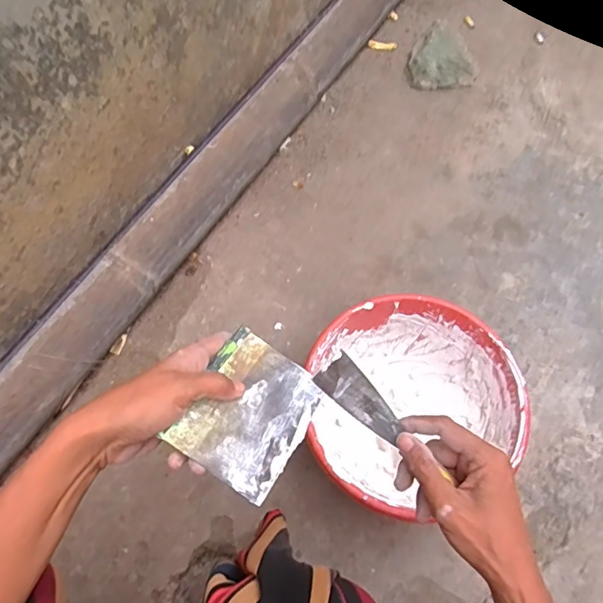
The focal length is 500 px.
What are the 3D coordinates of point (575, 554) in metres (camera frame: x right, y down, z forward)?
(0.330, 0.305, 0.596)

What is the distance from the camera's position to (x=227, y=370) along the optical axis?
0.390 m

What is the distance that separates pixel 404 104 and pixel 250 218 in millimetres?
362

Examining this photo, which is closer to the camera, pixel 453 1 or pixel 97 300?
pixel 97 300

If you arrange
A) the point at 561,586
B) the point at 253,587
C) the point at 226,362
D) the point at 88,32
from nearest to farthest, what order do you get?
the point at 253,587
the point at 226,362
the point at 88,32
the point at 561,586

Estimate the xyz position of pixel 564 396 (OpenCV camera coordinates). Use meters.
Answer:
(0.360, 0.130, 0.676)

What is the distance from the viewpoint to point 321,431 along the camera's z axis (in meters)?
0.633

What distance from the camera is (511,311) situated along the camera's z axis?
72.5cm

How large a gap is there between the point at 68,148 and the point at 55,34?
118 millimetres

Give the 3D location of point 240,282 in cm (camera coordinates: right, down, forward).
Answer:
(-9.1, -2.9, 74.3)

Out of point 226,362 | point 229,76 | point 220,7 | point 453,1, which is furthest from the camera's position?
point 453,1

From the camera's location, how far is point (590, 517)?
61.3 centimetres

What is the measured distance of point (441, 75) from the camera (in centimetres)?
88.1

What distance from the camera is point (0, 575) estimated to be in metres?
0.292

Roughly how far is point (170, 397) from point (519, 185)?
2.314ft

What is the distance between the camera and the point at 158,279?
693 mm

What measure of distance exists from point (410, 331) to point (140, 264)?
0.380 m

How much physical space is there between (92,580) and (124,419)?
0.400 m

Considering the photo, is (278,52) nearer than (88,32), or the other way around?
(88,32)

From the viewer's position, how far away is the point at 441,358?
68.1cm

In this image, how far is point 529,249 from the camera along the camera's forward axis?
0.769m

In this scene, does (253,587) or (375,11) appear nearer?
(253,587)

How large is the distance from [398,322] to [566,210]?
1.193 feet
